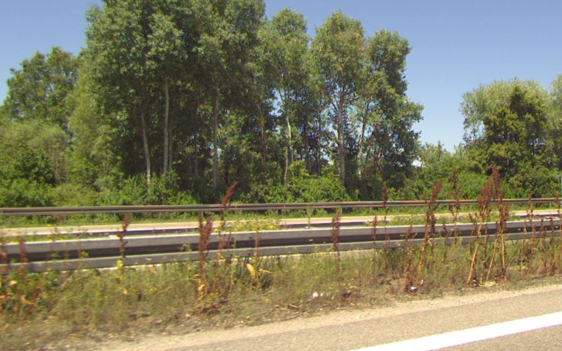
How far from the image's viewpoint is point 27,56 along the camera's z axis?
61.7 meters

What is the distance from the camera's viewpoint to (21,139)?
53.2 metres

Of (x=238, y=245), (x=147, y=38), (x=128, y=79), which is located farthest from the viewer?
(x=128, y=79)

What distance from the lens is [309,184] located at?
32.5 meters

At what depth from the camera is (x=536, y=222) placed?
25.7 ft

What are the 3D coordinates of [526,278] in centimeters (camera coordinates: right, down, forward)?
(353, 143, 755)

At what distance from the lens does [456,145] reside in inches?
1811

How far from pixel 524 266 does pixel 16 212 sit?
77.9 feet

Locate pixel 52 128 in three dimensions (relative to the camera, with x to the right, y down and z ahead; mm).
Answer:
(-21535, -4290, 53932)

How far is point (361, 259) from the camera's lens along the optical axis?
7.29 m

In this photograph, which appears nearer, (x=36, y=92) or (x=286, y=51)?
(x=286, y=51)

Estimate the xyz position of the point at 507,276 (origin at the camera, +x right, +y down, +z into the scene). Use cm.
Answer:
(324, 139, 753)

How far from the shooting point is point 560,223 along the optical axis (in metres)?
9.26

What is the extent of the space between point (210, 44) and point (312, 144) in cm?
1803

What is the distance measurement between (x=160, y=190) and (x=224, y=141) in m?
10.6

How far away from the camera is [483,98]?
141ft

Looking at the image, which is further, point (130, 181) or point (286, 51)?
point (286, 51)

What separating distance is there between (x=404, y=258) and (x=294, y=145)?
32.6 m

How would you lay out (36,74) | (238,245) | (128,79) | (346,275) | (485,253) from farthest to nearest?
(36,74) → (128,79) → (485,253) → (238,245) → (346,275)

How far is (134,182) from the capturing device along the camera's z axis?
2897 cm

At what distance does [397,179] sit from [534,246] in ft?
92.5

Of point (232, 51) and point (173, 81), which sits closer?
point (232, 51)

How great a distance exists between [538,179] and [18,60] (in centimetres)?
5337
